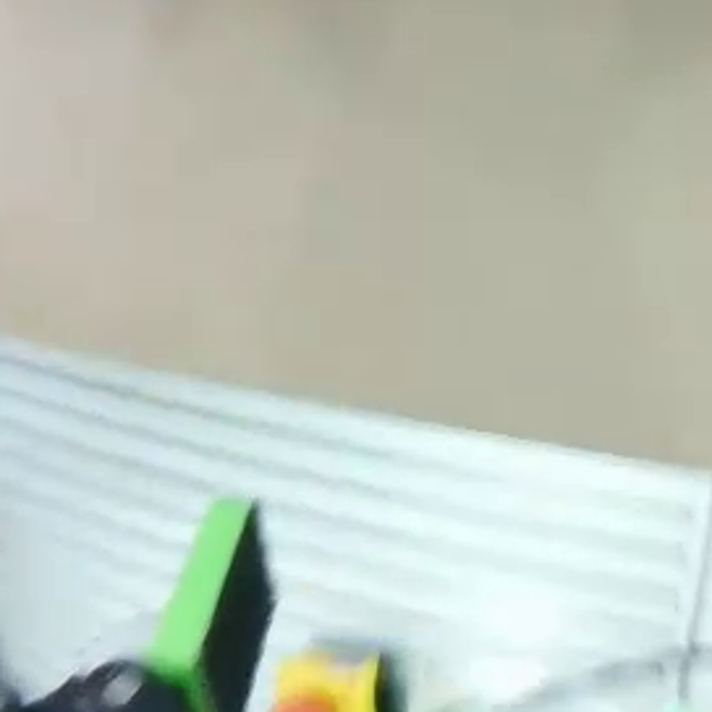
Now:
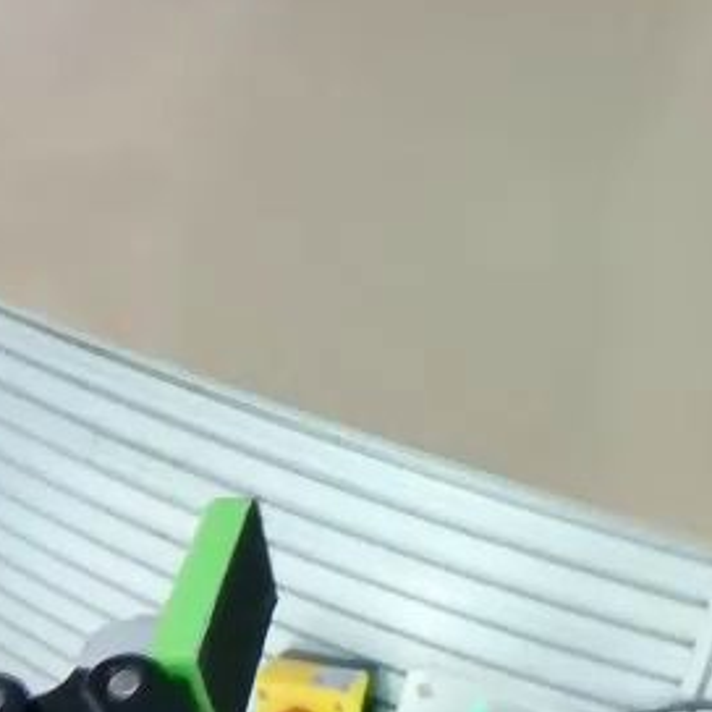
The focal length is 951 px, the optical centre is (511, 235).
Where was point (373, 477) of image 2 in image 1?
[374, 478]
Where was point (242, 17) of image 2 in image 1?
[218, 73]
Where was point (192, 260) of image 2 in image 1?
[191, 281]
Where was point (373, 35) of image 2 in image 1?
[323, 73]
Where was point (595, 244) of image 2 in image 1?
[519, 219]
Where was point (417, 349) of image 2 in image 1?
[381, 330]
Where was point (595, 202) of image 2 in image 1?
[516, 184]
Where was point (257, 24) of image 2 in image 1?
[231, 78]
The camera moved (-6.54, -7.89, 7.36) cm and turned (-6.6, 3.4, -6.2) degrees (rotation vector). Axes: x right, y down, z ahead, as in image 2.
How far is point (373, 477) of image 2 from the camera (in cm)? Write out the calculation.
Match in image 1: (374, 478)
Lens distortion: too large to triangulate
Depth by eye ≈ 64.2 cm
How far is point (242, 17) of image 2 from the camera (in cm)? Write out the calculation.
Match in image 1: (218, 73)
Lens distortion: too large to triangulate
Depth by eye ≈ 51.8 cm
